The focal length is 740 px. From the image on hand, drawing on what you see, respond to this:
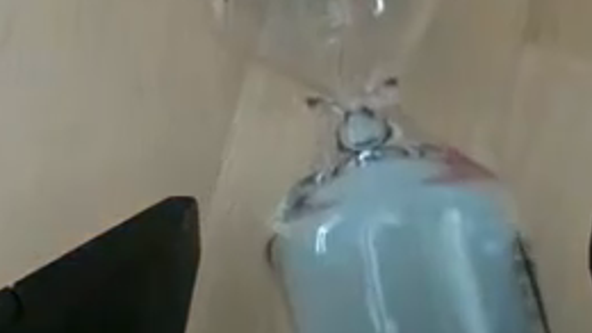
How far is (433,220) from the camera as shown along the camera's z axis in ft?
0.314

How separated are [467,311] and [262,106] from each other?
0.055 metres

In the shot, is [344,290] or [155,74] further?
[155,74]

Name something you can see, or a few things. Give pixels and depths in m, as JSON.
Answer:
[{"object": "hourglass", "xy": [351, 119], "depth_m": 0.109}]

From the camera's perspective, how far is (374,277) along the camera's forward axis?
96 mm

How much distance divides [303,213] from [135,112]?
4.5 cm

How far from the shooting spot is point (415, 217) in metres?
0.096

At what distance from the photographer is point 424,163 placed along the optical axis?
101 millimetres

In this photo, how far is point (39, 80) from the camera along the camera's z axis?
5.31 inches

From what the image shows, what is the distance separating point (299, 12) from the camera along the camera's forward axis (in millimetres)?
110

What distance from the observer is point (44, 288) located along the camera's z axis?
77mm

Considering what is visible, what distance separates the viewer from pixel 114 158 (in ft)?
0.431

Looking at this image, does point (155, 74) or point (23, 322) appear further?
point (155, 74)

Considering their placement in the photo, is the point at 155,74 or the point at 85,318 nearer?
the point at 85,318

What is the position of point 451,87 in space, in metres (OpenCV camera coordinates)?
(0.028, -0.014, 0.129)

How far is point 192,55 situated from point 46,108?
28 millimetres

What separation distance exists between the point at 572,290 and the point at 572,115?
3.0 cm

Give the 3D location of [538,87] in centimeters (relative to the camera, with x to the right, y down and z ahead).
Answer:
(4.3, -1.4, 12.8)
